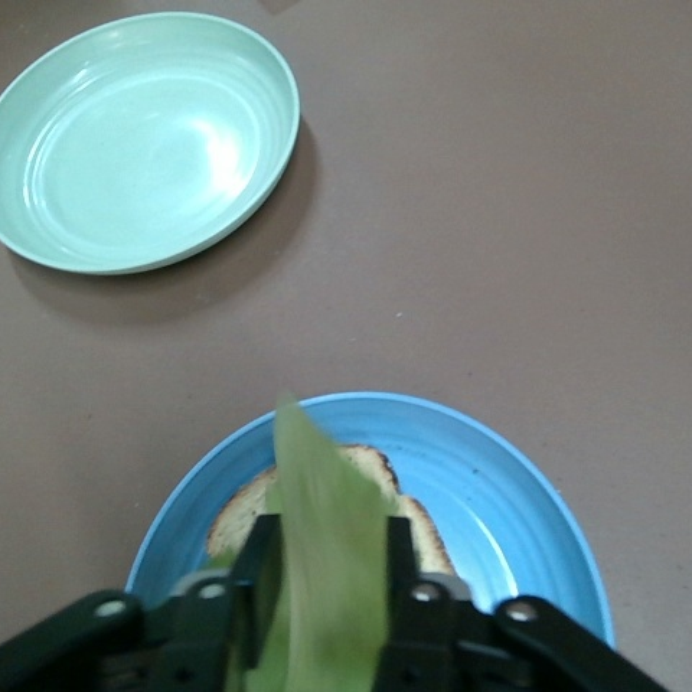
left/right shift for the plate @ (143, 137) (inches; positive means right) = -5.1
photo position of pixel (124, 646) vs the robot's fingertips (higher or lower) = lower
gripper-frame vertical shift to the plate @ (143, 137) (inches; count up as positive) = 6.7
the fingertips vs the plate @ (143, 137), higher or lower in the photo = lower
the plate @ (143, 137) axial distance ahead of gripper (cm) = 20.4
